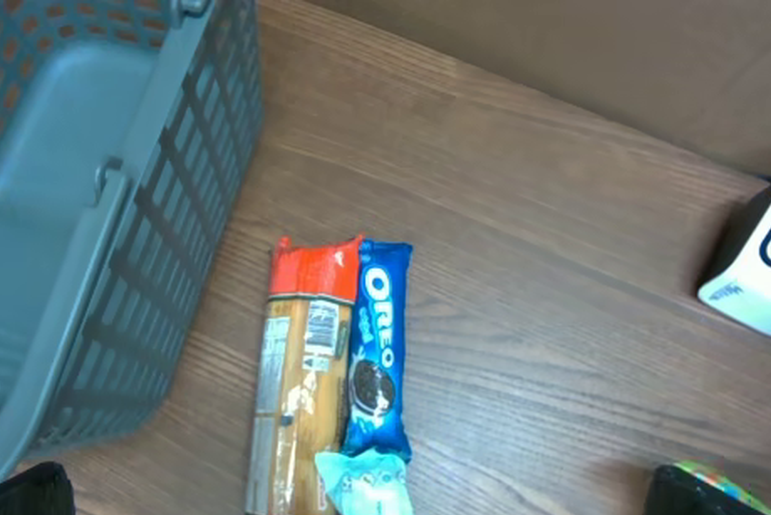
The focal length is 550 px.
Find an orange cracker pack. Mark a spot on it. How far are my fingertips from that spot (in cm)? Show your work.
Where the fingertips would meet: at (344, 496), depth ≈ 9.5 cm
Orange cracker pack: at (299, 426), depth ≈ 43.0 cm
Ahead = object depth - fingertip depth = 43.0 - 9.5 = 33.5 cm
Right of the fingertips ≈ -3.9 cm
Down from the fingertips ≈ 6.4 cm
Distance = √(ahead² + right² + down²) = √(33.5² + (-3.9)² + 6.4²) = 34.3 cm
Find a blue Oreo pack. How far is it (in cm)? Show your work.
Location: (376, 341)
Edges: (376, 448), (391, 244)
Size in the image = √((391 - 376)² + (448 - 244)²) = 205 px
Actual size ≈ 17.8 cm
Distance = focal length × actual size / size in the image = 550 × 17.8 / 205 = 47.8 cm
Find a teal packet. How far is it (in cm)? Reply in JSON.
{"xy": [366, 485], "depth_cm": 42.1}
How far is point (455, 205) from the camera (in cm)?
53.4
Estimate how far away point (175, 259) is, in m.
0.366
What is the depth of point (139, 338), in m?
0.346
